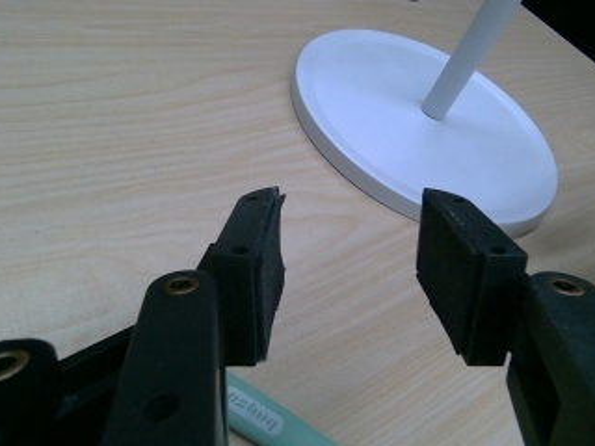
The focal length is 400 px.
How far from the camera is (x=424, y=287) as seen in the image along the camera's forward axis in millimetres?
105

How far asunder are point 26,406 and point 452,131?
0.29 metres

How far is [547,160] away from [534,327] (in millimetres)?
282

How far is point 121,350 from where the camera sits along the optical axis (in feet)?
0.24

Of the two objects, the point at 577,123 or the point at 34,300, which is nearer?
the point at 34,300

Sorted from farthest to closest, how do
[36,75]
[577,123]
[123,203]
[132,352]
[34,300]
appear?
1. [577,123]
2. [36,75]
3. [123,203]
4. [34,300]
5. [132,352]

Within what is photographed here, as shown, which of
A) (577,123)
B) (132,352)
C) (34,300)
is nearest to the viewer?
(132,352)

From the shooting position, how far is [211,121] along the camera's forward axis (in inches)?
9.27

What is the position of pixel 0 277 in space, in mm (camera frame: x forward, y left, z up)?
(154, 109, -20)

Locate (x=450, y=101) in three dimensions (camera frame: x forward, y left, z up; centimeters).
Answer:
(27.7, -10.9, 8.6)

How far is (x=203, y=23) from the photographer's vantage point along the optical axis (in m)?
0.30

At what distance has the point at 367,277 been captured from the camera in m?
0.20

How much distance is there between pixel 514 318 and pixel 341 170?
0.17 meters

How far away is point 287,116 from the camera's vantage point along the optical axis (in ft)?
0.85

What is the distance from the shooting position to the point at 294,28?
33.0 cm

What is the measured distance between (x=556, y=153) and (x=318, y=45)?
223 mm

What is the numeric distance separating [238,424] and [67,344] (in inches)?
2.62

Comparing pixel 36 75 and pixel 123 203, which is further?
pixel 36 75

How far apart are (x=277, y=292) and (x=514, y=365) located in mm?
54

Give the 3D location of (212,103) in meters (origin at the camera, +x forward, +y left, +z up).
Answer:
(0.247, 0.051, 0.073)

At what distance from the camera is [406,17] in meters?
0.41

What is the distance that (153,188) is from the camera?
197mm

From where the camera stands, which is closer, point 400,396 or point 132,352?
point 132,352
